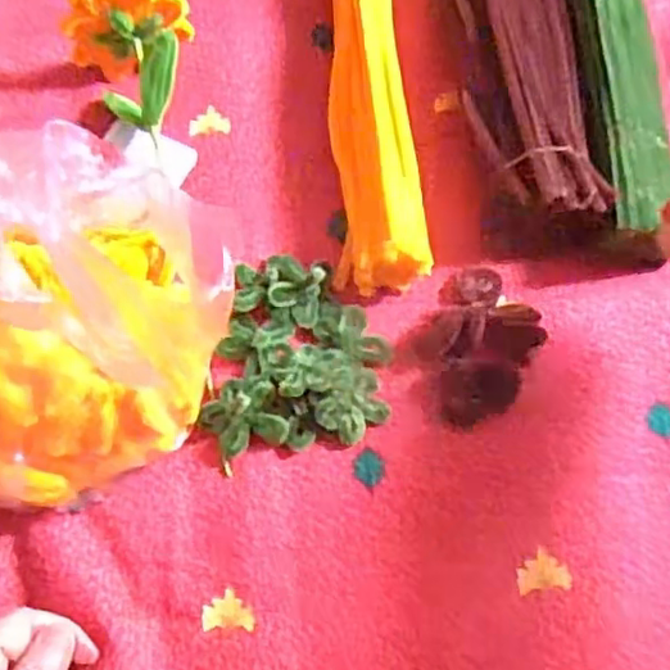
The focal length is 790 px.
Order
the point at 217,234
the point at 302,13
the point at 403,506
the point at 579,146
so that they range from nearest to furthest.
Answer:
the point at 217,234, the point at 403,506, the point at 579,146, the point at 302,13

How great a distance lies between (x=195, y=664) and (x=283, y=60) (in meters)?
0.371

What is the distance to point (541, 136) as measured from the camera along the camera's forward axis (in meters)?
0.456

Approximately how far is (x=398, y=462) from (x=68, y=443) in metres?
0.173

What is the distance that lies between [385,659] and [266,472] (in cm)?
11.2

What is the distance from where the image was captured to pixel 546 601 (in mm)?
396

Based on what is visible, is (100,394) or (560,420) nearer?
(100,394)

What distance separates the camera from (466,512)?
41.6cm

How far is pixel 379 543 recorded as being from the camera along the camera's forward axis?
408 mm

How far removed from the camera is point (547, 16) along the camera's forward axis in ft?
1.606

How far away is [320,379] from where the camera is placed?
42.2 cm

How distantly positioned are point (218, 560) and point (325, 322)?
0.472 feet

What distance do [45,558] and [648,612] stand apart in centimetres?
30.9

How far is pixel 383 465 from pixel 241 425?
7.9cm

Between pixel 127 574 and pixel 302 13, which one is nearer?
pixel 127 574

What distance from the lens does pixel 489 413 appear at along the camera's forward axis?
0.437 metres

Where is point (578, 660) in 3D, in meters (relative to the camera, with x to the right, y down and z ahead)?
(0.120, 0.160, 0.386)

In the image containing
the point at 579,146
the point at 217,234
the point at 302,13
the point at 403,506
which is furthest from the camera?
the point at 302,13

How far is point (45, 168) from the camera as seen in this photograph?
0.888ft

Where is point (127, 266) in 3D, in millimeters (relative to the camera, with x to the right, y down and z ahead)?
(-116, -38, 436)

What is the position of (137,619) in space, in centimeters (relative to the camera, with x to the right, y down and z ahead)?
(-10.1, 14.5, 39.0)

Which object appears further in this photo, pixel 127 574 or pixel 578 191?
pixel 578 191

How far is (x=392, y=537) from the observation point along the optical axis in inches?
16.13
